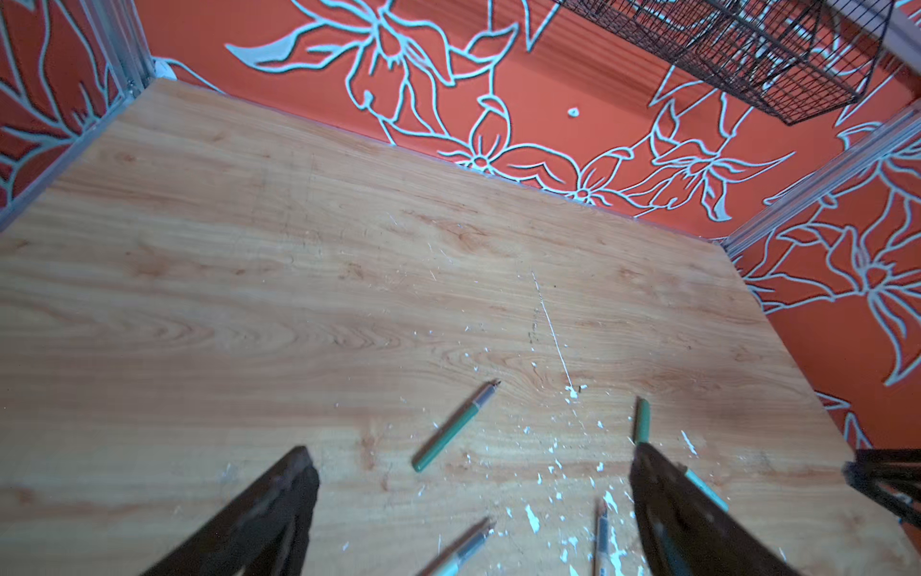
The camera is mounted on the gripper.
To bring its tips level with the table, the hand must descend 229 mm.
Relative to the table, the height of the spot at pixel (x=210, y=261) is 0 mm.
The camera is 328 mm above the table.
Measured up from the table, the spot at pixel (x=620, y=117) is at 151 mm.
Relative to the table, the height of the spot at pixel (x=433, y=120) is 46 mm.
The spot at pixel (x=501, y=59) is 160 mm above the table.
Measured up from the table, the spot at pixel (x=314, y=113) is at 0 mm.
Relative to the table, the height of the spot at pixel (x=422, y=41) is 143 mm.
